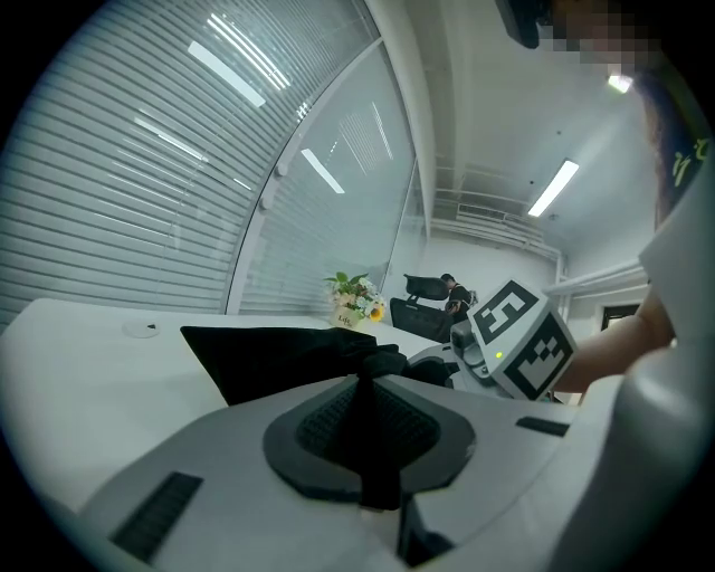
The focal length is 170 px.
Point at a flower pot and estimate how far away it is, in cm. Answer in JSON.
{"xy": [346, 318], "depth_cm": 56.2}
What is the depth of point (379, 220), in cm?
101.3
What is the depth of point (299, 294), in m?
0.57
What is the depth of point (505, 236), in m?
2.52
